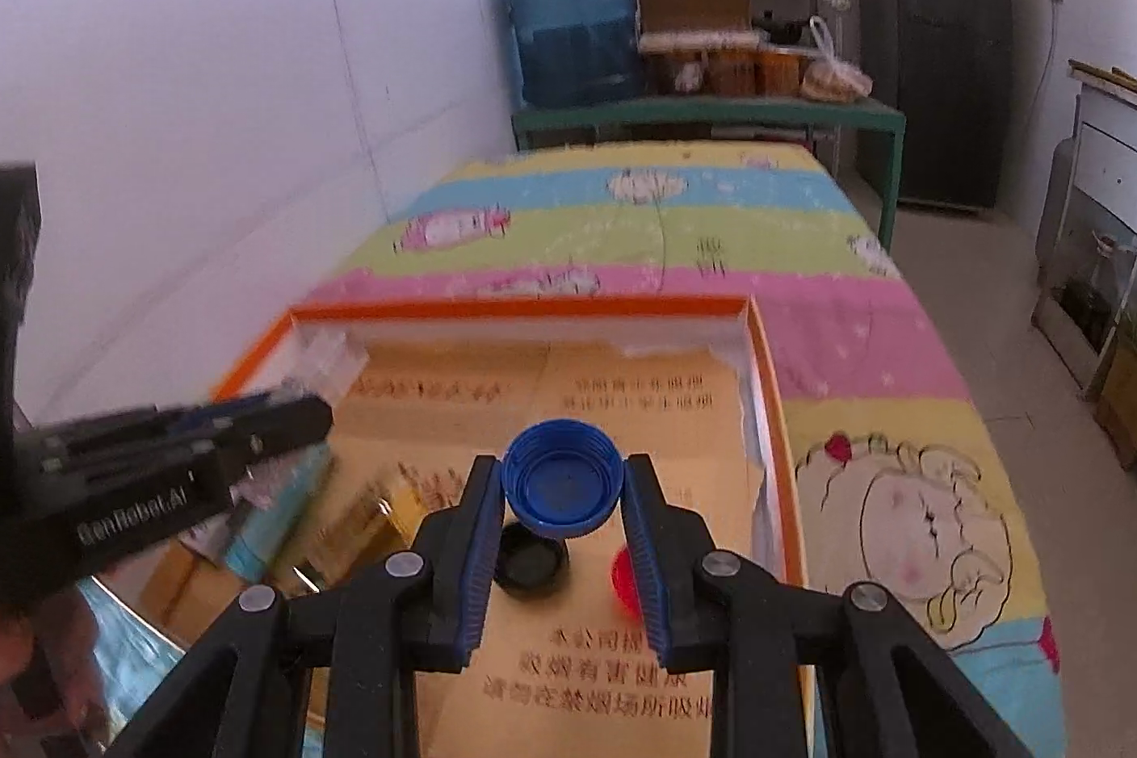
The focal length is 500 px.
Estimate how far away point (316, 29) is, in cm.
38.9
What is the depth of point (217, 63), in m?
0.284
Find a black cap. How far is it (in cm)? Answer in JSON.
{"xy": [531, 566], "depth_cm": 16.4}
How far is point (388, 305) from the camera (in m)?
0.297
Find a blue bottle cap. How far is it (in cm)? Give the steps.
Position in the image: (563, 471)
Endpoints: (533, 425), (594, 529)
Span in pixels = √((594 − 533)² + (529 − 425)²) = 121 px
Real span ≈ 3.0 cm
Depth = focal length × real span ÷ span in pixels = 500 × 3.0 ÷ 121 = 12.4 cm
